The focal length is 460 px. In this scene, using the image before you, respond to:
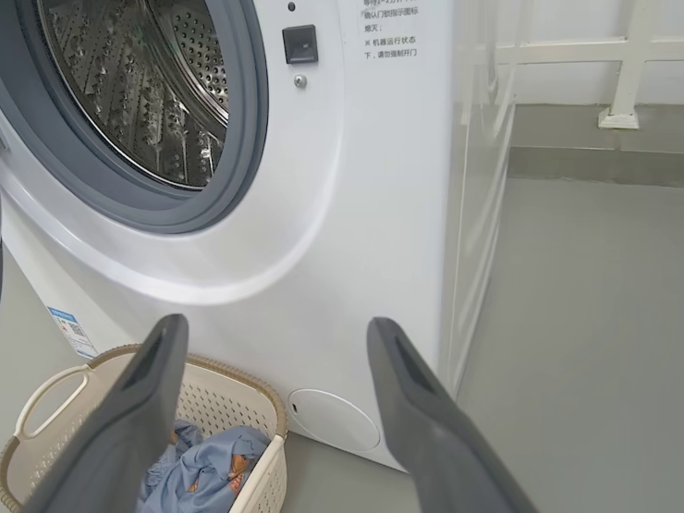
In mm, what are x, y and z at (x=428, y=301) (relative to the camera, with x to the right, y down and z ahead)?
(61, 34, 346)

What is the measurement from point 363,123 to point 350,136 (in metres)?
0.012

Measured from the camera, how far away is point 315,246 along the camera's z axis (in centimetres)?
35.5

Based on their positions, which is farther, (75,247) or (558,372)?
(558,372)

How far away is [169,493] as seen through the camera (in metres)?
0.403

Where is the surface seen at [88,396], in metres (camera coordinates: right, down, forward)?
(-0.301, 0.170, 0.504)

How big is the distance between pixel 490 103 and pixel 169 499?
440 millimetres

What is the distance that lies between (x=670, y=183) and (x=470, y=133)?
2.751 feet

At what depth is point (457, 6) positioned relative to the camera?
0.236 m

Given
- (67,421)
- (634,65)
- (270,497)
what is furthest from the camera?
(634,65)

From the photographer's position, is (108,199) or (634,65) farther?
(634,65)

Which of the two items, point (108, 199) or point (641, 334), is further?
point (641, 334)

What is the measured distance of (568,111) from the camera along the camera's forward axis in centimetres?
109.3

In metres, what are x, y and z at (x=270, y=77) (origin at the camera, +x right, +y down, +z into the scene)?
(-0.048, -0.120, 0.305)

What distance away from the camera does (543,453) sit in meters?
0.537

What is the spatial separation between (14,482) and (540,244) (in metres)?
0.832

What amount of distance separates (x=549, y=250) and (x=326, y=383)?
53.5 cm

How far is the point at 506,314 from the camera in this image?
0.717m

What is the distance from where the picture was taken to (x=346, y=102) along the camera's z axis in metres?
0.280

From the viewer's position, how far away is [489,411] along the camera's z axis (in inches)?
23.00

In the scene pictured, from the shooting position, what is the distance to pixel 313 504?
0.501m

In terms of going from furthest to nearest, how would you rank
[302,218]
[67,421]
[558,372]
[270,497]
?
1. [558,372]
2. [67,421]
3. [270,497]
4. [302,218]
